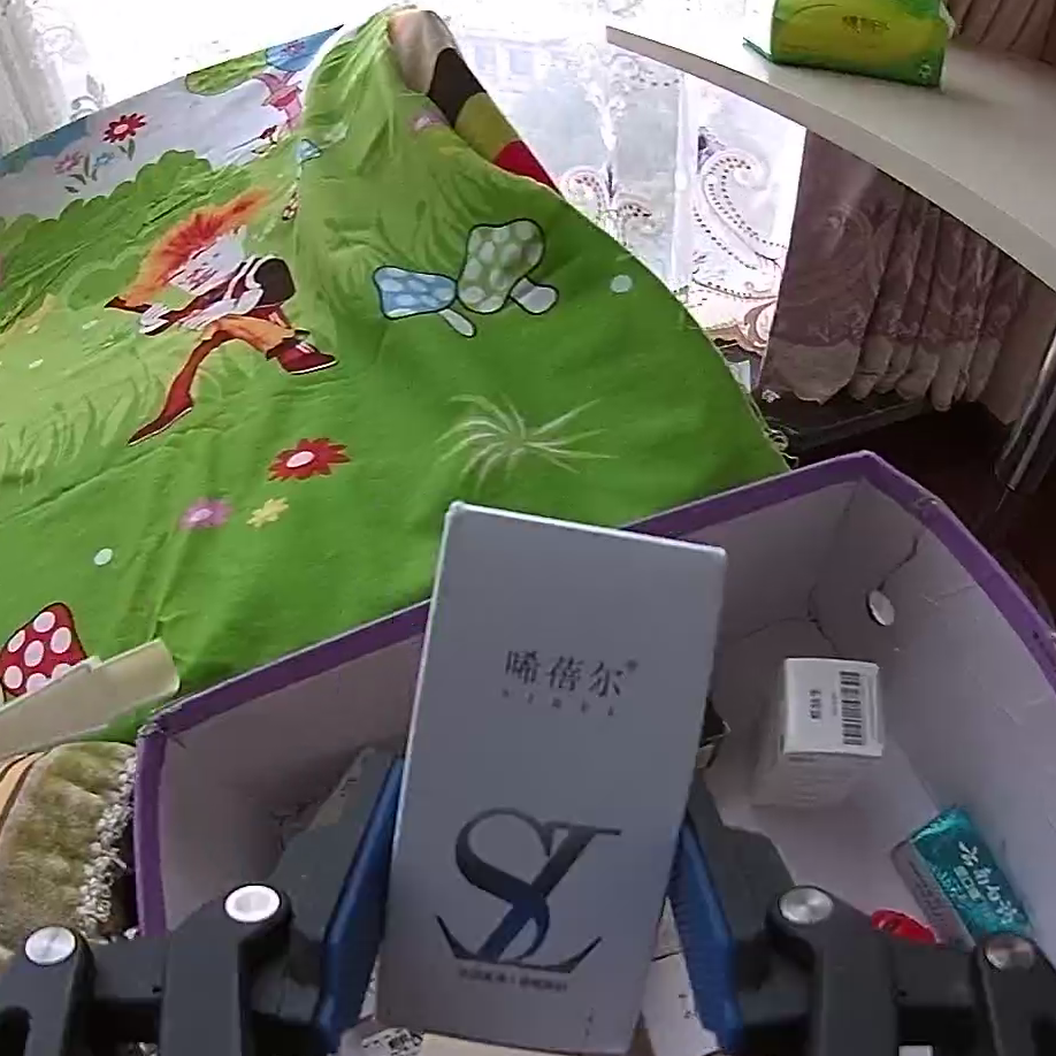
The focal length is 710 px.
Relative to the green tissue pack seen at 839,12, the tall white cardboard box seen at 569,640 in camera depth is closer.
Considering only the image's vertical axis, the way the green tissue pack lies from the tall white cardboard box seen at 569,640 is up.
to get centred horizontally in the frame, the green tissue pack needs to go left.
